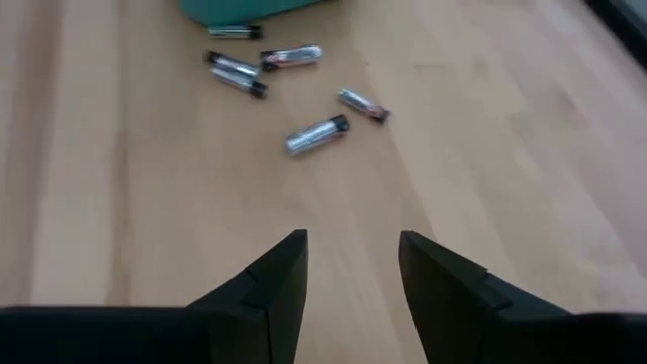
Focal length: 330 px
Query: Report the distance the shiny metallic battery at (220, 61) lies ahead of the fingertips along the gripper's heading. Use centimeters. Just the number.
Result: 17.6
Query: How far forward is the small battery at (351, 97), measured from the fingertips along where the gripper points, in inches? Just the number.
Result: 6.6
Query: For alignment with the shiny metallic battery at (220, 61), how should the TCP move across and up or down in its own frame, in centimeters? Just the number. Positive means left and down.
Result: 9.3, -5.5
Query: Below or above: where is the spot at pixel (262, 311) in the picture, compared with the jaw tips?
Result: below
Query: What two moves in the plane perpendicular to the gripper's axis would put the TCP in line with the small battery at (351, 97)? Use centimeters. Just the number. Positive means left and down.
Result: -0.9, -2.8
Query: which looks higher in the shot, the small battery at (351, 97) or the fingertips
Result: the small battery at (351, 97)
